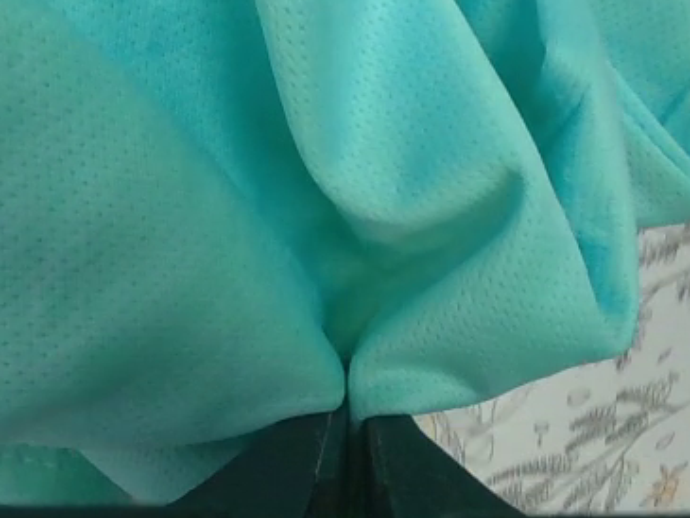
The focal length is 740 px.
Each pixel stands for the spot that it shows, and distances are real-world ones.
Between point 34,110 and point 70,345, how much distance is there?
0.029 meters

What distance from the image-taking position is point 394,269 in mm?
120

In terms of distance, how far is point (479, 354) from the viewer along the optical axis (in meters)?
0.112

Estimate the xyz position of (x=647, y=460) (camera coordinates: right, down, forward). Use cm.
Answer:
(8.8, 5.8, 21.0)

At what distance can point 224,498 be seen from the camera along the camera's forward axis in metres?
0.080

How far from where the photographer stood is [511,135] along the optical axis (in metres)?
0.105

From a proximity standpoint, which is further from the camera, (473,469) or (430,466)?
(473,469)

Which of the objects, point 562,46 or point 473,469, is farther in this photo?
point 473,469

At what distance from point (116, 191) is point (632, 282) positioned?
78mm

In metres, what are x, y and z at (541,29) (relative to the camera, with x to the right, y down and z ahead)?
(0.031, -0.036, 0.118)

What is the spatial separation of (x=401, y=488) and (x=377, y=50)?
2.44 inches

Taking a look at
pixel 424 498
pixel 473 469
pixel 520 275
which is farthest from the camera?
pixel 473 469

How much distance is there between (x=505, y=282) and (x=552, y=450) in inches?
4.35

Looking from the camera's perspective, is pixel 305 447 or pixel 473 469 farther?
pixel 473 469

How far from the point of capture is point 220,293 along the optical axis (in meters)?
0.101

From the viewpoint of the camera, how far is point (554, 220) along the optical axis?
0.344ft

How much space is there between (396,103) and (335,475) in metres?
0.053

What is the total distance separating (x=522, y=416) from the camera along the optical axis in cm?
19.2

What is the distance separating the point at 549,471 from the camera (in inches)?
7.83

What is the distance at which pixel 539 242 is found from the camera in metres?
0.104

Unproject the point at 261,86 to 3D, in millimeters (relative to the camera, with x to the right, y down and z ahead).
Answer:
(-13, -26, 115)

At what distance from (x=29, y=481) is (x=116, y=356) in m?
0.045

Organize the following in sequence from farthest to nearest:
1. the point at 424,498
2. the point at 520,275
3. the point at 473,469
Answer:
the point at 473,469 → the point at 520,275 → the point at 424,498
